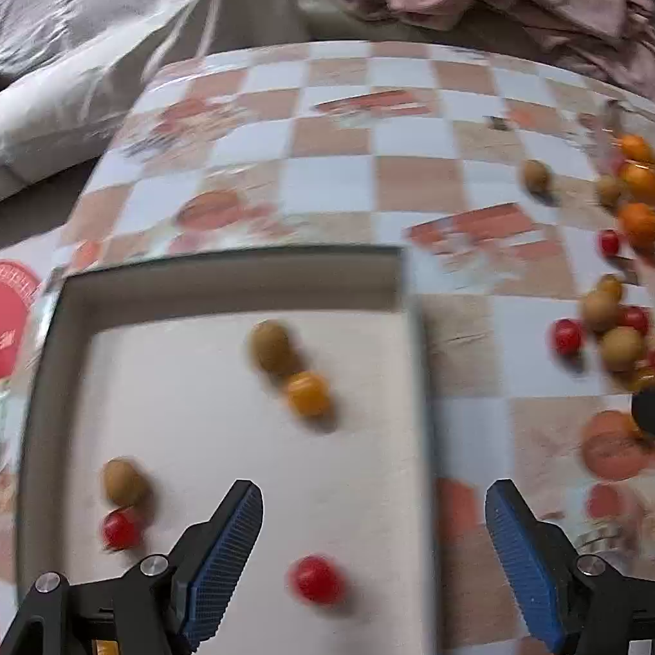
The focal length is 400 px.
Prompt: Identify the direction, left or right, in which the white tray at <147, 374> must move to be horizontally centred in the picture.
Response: Right

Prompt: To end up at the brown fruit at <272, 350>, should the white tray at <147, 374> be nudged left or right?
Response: Right

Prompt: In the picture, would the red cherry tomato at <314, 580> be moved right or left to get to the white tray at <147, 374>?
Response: Left

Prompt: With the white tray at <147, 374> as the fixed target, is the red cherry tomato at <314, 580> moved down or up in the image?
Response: Up

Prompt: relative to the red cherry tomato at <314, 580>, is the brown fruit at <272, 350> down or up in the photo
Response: Up

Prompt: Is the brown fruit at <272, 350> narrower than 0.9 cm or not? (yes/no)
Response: No

